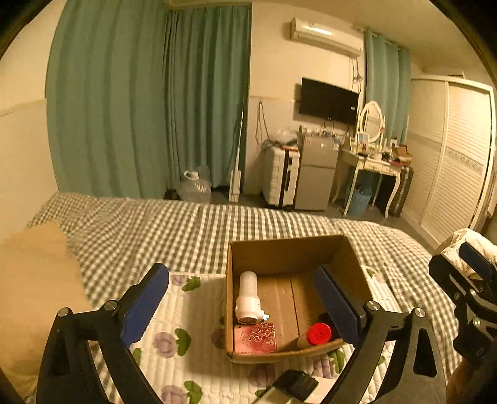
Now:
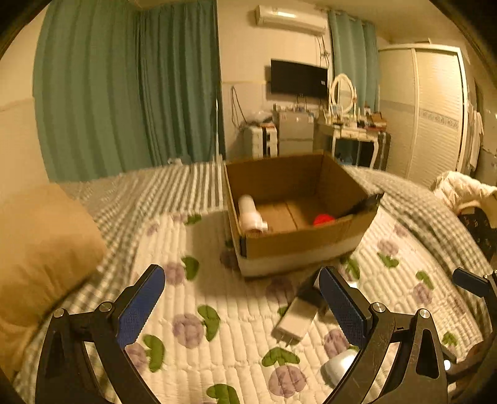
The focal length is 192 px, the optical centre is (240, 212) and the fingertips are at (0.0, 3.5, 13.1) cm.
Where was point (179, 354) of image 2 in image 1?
out of view
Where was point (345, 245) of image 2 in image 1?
[336, 342]
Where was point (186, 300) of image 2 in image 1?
[175, 374]
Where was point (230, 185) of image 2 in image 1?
[233, 264]
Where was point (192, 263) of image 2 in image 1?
[185, 338]
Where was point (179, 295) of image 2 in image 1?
[169, 368]
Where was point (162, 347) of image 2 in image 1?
out of view
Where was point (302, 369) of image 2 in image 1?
out of view
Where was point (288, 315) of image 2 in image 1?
[263, 400]
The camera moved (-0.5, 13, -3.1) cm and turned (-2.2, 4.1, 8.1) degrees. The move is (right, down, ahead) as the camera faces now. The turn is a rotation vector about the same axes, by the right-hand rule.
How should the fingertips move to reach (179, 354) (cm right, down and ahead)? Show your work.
Same point in image 1: out of view, so can't triangulate
Depth ≈ 17.4 cm
Right of the camera ≈ -7.4 cm
Down from the camera ≈ 16.8 cm
From the fingertips = (right, down, depth) - fingertips = (-7.4, 16.8, 17.4) - (0.0, 3.5, 13.1) = (-7.4, 13.3, 4.3) cm
Would closing now pinch that exact spot? no
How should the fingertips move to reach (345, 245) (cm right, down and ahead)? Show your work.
Same point in image 1: (336, 342)
Lens distortion: too large to triangulate
Depth ≈ 26.7 cm
Right of the camera ≈ 16.6 cm
Down from the camera ≈ 5.1 cm
From the fingertips = (right, down, depth) - fingertips = (16.6, 5.1, 26.7) - (0.0, 3.5, 13.1) = (16.6, 1.6, 13.6) cm
Would closing now pinch that exact spot? no
